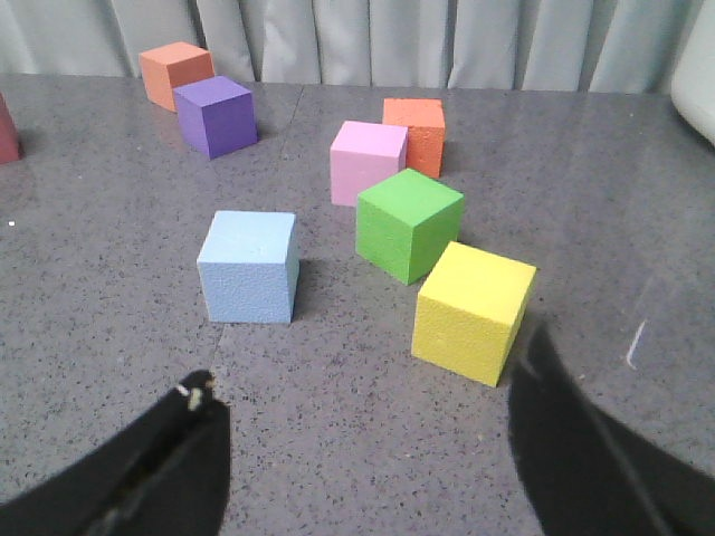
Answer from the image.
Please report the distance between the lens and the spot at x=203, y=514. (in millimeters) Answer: Maybe 109mm.
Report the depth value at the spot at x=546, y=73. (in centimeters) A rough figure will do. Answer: That's 73cm.
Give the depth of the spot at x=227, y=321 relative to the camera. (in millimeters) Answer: It's roughly 403mm from the lens.
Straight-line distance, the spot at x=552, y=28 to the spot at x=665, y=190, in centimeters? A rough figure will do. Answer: Roughly 26cm.
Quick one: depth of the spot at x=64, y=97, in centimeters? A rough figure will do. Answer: 71cm, roughly.
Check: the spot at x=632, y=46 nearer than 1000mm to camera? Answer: yep
